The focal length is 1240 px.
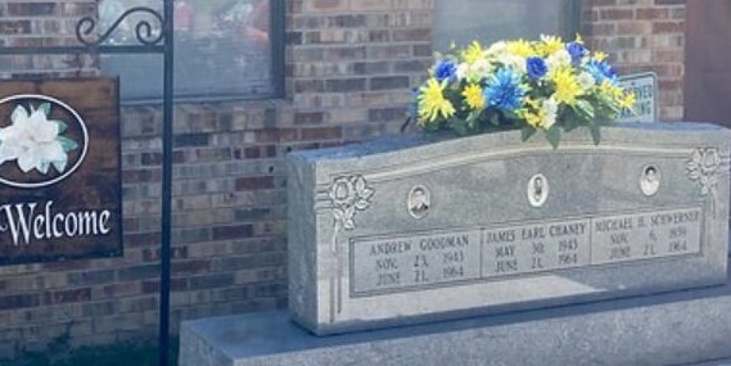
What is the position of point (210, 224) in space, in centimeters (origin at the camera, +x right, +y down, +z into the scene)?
(-74, 20, 590)

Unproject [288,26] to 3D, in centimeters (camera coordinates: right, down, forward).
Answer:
(-37, -75, 596)

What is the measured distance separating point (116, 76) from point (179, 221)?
3.04 ft

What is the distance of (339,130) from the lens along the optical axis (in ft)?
20.2

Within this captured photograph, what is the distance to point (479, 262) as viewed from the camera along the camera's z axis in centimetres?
482

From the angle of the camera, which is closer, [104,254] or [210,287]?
[104,254]

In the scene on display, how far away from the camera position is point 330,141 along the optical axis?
20.1ft

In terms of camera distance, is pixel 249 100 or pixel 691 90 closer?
pixel 249 100

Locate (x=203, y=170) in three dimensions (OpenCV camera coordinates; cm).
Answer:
(-77, -6, 583)

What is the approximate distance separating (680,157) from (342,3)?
69.9 inches

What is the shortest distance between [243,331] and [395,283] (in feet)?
1.93

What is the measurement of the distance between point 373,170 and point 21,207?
1.35 meters

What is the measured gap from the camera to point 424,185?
4660mm

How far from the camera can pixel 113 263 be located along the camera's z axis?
5679 millimetres

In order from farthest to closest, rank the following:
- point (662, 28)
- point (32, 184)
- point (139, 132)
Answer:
point (662, 28)
point (139, 132)
point (32, 184)

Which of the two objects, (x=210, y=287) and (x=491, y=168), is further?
(x=210, y=287)

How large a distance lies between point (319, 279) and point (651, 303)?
1.43 meters

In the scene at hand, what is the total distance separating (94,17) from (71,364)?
5.13 feet

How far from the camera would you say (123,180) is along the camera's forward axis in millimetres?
5644

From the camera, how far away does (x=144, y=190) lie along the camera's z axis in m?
5.71

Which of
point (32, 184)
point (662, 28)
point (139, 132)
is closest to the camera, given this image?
point (32, 184)

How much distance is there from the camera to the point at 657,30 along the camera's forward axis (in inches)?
275

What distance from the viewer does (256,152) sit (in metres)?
5.95
